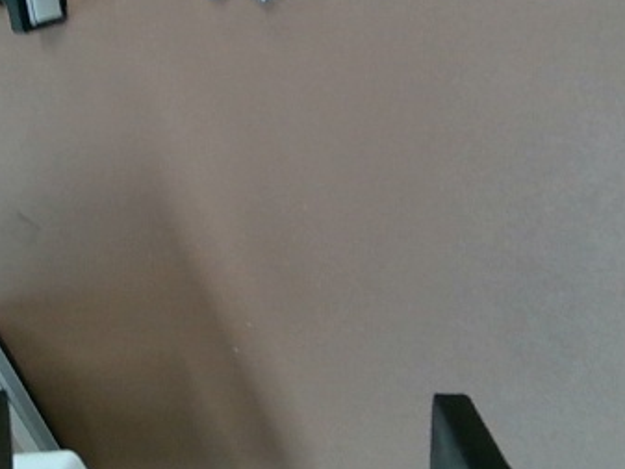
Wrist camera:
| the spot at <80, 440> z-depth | 60 cm |
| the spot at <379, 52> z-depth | 37 cm |
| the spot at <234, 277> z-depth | 47 cm |
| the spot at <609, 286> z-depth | 39 cm |
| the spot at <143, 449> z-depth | 58 cm |
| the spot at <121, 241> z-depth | 49 cm |
